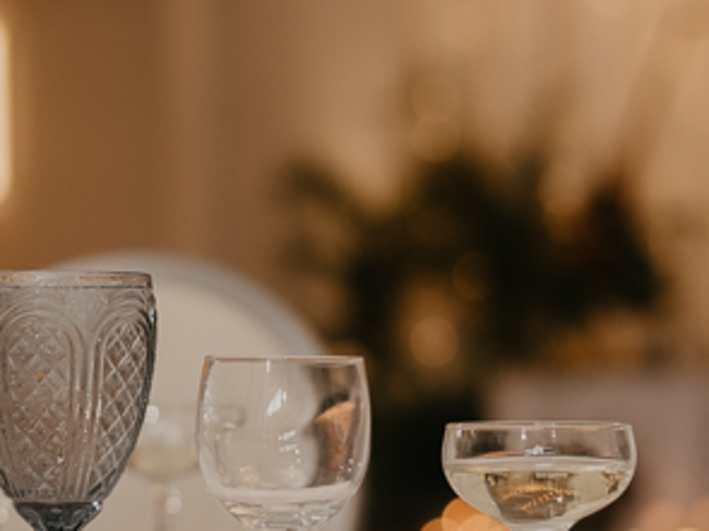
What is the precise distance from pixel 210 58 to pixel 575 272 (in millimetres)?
2571

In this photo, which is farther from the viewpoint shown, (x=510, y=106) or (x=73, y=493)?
(x=510, y=106)

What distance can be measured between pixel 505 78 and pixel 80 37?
7.17ft

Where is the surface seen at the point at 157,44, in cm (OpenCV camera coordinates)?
(-101, -113, 857)

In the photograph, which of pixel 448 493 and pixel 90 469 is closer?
pixel 90 469

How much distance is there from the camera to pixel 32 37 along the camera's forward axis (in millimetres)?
8500

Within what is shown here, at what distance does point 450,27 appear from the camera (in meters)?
8.21

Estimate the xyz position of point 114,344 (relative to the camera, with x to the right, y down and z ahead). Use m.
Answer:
(-0.13, 0.04, 0.91)

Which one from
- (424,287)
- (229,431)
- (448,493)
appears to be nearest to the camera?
(229,431)

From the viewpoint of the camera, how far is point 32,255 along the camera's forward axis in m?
8.38

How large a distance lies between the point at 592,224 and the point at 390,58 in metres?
1.79

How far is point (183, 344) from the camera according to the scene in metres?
1.70

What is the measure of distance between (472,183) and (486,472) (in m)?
6.21

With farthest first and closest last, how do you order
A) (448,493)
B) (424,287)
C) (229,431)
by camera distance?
(424,287) > (448,493) > (229,431)

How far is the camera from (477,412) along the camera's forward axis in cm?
615

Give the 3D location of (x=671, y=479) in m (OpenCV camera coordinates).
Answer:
(1.11, 0.75, 5.93)

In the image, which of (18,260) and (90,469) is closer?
(90,469)

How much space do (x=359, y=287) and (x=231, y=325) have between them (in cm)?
564

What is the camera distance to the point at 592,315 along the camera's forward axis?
7022 mm

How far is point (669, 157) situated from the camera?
7.64 m

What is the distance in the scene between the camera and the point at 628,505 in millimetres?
5936

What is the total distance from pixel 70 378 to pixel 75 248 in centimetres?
758

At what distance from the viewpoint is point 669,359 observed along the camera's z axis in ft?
23.8
